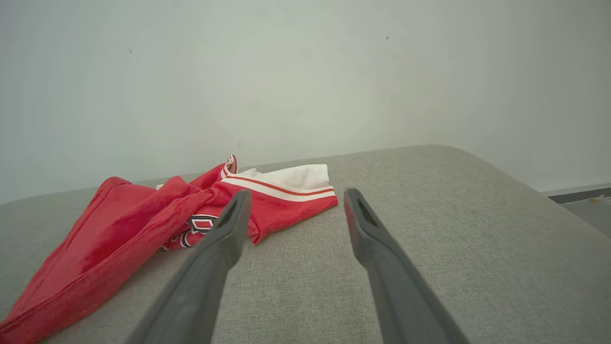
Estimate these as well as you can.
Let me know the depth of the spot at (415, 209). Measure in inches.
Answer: About 10.9 in.
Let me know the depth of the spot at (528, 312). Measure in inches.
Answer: About 6.4 in.
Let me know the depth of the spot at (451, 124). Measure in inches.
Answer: About 22.9 in.
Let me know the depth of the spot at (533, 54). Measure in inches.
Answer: About 20.0 in.
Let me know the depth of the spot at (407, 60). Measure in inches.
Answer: About 20.3 in.
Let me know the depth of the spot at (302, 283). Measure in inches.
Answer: About 8.2 in.
